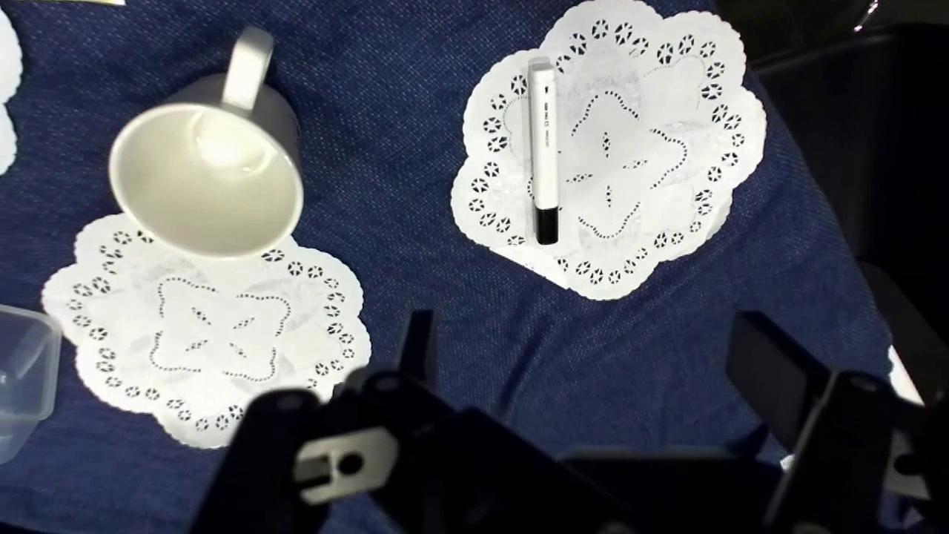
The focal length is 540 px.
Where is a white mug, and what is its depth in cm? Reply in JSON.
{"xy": [205, 182], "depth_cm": 35.5}
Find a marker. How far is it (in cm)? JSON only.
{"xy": [542, 84], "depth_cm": 38.9}
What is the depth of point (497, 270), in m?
0.491
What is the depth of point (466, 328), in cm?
52.8
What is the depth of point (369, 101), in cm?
37.7
